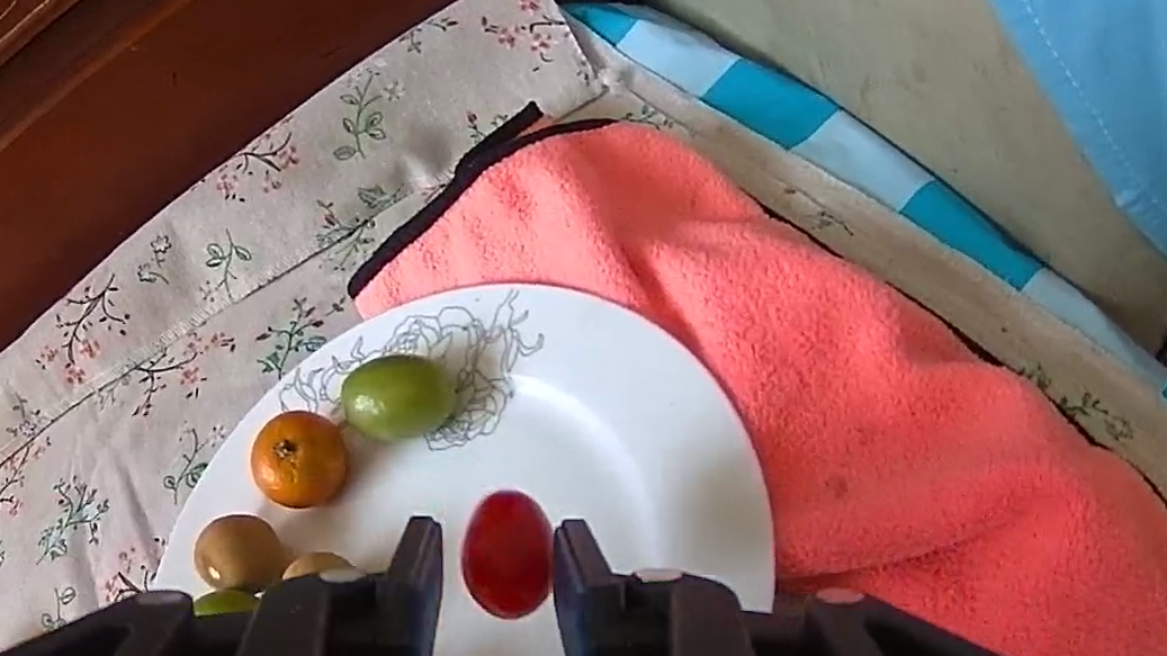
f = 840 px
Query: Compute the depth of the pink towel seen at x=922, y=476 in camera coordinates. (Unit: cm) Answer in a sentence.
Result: The z-distance from the camera to the pink towel seen at x=922, y=476 is 17.3 centimetres.
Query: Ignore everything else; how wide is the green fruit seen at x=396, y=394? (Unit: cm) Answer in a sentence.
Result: The estimated width of the green fruit seen at x=396, y=394 is 3.5 centimetres.
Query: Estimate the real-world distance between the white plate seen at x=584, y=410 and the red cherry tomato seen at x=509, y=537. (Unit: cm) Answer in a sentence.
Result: The white plate seen at x=584, y=410 and the red cherry tomato seen at x=509, y=537 are 10.1 centimetres apart.
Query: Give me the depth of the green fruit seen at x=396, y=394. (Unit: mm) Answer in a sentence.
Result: The distance between the lens and the green fruit seen at x=396, y=394 is 250 millimetres.
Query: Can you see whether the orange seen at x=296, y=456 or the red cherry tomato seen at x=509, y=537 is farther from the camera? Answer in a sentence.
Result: From the camera's viewpoint, the farther of the orange seen at x=296, y=456 and the red cherry tomato seen at x=509, y=537 is the orange.
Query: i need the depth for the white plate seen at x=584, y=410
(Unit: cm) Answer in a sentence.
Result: Relative to the camera, the white plate seen at x=584, y=410 sits at a depth of 23.7 centimetres.
